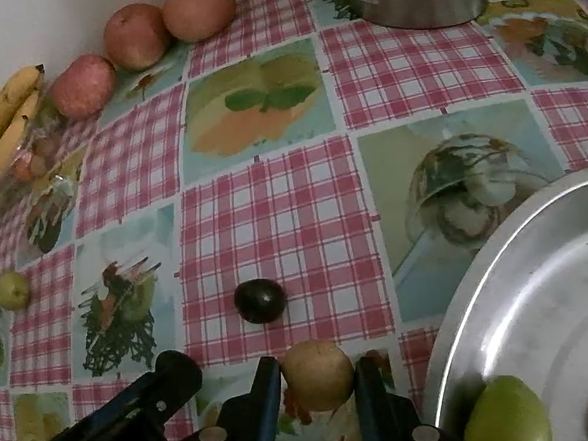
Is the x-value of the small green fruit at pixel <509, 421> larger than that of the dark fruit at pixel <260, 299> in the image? Yes
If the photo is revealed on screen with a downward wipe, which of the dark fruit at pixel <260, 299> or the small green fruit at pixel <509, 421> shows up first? The dark fruit
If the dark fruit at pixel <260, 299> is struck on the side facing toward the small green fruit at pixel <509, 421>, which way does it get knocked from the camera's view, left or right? Left
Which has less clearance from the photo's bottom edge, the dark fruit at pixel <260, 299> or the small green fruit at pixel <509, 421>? The small green fruit
